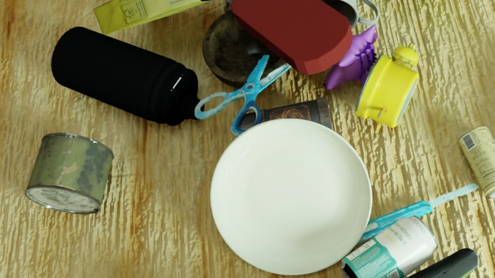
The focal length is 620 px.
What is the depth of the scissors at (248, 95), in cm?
74.3
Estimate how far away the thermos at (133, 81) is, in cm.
81.4
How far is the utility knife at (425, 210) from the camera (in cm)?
72.1
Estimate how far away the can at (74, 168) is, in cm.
76.2
